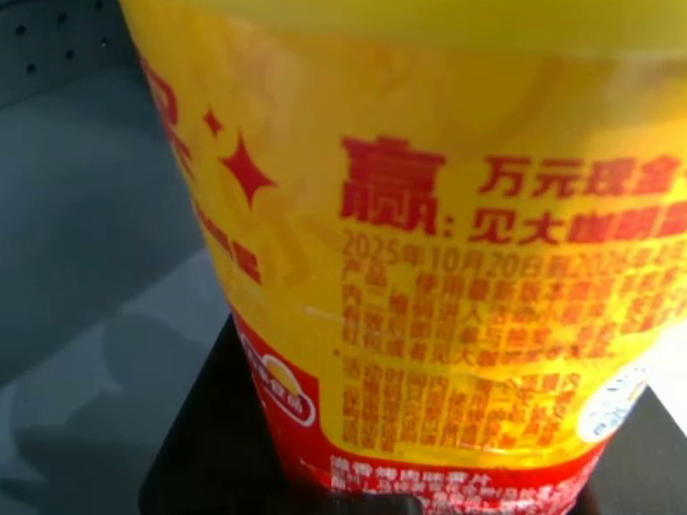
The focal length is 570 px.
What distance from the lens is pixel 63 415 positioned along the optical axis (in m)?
0.222

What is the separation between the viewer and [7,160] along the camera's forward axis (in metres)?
0.296

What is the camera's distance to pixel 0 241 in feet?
0.866

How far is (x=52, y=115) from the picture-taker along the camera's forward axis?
32.5cm

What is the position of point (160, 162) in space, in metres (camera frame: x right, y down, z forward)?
(-0.103, -0.054, 0.322)

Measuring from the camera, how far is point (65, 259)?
0.876 ft

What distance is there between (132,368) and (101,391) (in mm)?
15

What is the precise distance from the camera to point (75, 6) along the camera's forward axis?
0.316m

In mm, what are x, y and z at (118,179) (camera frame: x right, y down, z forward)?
(-121, -42, 307)

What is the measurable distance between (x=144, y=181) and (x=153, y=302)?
0.264 feet

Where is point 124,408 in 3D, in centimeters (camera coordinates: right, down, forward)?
(-8.8, 6.1, 23.0)

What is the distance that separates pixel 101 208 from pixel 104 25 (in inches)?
4.88

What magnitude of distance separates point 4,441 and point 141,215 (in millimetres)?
124

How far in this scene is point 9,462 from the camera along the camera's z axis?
207mm

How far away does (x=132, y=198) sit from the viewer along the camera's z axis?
0.986 feet

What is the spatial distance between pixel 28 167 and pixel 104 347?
4.63 inches

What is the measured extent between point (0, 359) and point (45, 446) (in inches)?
1.70

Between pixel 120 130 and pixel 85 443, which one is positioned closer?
pixel 85 443

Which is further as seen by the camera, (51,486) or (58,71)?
(58,71)

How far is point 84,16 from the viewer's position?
324mm
